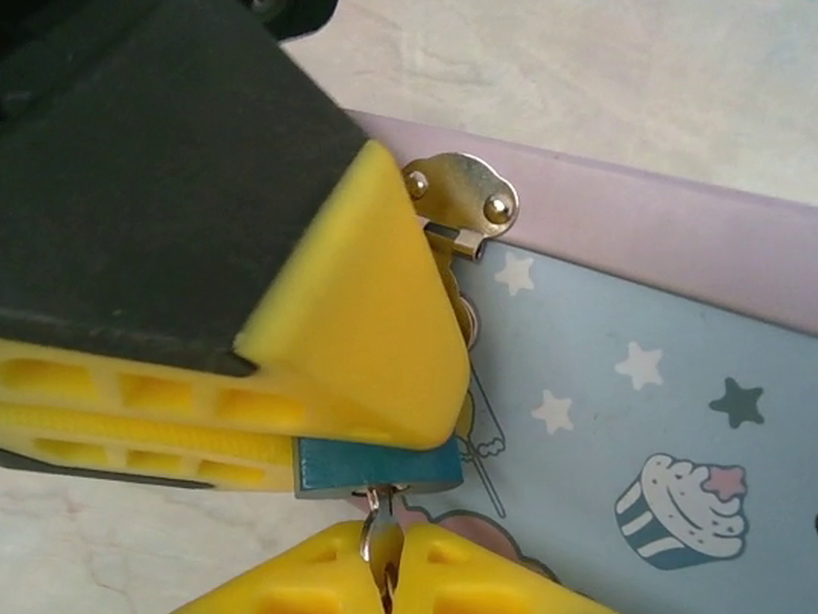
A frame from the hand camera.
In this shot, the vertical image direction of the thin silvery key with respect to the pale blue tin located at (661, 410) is down.
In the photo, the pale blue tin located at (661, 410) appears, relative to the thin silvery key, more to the right.
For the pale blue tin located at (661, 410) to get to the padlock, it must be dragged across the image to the left.
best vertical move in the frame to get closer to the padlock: up
